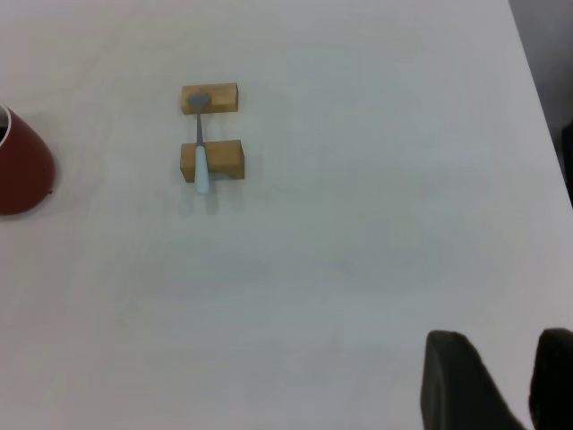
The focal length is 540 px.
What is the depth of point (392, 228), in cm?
52.4
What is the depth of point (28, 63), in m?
0.66
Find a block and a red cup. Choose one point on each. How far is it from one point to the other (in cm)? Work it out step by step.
Block: pixel (224, 94), depth ≈ 60.7 cm
Red cup: pixel (27, 161), depth ≈ 53.3 cm
Gap across the image ≈ 20.1 cm
Depth gap = 60.7 - 53.3 = 7.4 cm
Straight-line distance = sqrt(gap across the image^2 + depth gap^2) = sqrt(20.1^2 + 7.4^2) = 21.4 cm
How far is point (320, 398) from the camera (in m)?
0.45
